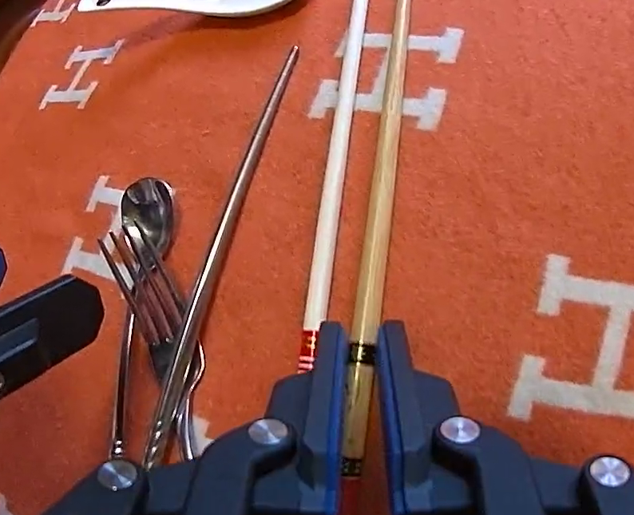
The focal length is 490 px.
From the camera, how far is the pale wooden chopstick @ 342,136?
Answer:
The pale wooden chopstick @ 342,136 sits about 15.3 centimeters away.
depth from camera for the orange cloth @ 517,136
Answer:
13.5 centimeters.
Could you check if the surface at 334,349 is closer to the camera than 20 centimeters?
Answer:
yes
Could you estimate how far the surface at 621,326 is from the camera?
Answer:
That's 10.9 centimeters.
